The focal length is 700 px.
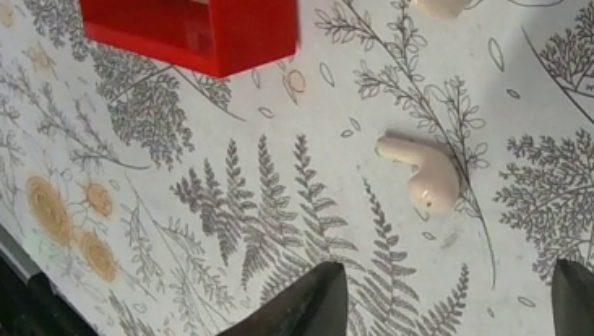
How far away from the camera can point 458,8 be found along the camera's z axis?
176 mm

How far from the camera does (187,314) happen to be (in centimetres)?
34.6

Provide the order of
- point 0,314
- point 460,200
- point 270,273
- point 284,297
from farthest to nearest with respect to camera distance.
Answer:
point 0,314 → point 270,273 → point 460,200 → point 284,297

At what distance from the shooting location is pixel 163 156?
12.20 inches

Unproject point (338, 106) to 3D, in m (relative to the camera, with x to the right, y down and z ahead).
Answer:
(0.014, -0.020, 0.228)

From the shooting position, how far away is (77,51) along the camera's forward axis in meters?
0.326

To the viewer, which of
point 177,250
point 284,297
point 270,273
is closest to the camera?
point 284,297

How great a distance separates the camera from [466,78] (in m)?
0.189

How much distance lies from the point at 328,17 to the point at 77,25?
141 mm

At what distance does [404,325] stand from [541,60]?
0.113 meters

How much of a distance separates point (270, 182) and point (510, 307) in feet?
0.334

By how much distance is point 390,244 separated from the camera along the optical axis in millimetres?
233

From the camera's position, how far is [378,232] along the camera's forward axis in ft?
0.773

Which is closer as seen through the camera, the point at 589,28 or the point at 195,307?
the point at 589,28

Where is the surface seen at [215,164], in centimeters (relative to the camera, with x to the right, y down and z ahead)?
(-3.0, -0.1, 28.6)

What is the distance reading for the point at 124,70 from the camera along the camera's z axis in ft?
1.002

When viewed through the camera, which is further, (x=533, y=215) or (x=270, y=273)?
(x=270, y=273)

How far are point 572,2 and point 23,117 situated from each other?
0.974 feet

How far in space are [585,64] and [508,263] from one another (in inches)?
2.63

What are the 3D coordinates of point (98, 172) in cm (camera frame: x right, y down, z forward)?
(-8.9, 0.3, 35.3)

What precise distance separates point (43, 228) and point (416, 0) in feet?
1.001

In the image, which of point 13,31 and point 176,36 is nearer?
point 176,36

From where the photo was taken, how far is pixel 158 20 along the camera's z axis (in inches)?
9.43
